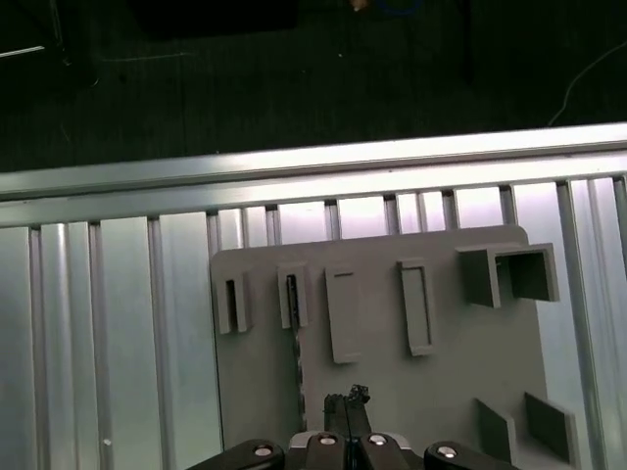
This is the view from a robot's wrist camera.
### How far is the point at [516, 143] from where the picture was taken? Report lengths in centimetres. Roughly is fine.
26

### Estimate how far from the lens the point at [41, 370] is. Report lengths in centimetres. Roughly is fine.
25

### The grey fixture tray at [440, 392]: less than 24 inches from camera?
Yes

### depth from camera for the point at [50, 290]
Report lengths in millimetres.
249

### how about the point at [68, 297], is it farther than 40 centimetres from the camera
No

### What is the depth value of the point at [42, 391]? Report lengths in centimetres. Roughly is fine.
25

